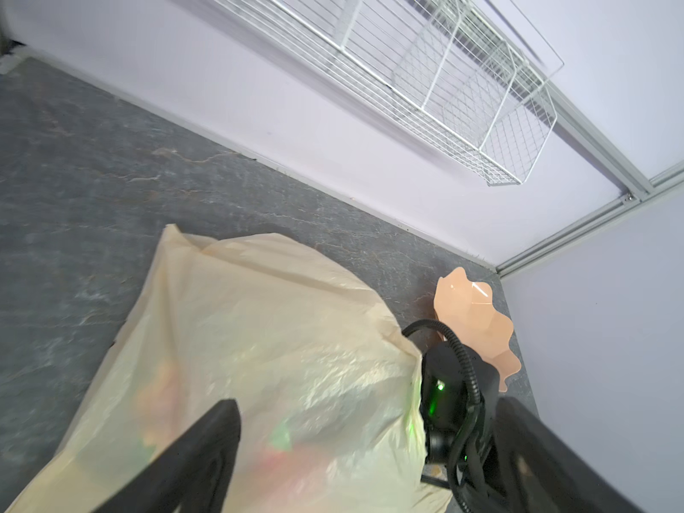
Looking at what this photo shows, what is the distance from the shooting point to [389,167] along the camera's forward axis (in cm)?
64.1

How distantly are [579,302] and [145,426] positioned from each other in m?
0.897

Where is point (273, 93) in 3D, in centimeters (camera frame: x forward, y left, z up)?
(52.6, 12.1, 27.5)

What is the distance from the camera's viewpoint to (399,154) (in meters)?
0.616

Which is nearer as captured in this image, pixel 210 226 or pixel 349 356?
pixel 349 356

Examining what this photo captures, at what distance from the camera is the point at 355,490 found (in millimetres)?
251

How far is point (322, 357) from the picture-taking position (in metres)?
0.285

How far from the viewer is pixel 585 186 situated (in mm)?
650

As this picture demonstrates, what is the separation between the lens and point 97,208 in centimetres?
41.1

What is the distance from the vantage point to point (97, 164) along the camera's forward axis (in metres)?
0.438

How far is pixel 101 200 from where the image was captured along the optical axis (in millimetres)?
418

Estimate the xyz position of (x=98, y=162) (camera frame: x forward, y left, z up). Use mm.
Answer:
(440, 351, 129)

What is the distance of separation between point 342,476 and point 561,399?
693mm

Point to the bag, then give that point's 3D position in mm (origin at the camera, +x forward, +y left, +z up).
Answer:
(256, 346), at (287, 81, -82)

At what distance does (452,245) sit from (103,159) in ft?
2.628

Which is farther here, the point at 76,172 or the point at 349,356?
the point at 76,172

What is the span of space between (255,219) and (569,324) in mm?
790

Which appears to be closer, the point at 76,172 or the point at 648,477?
the point at 76,172
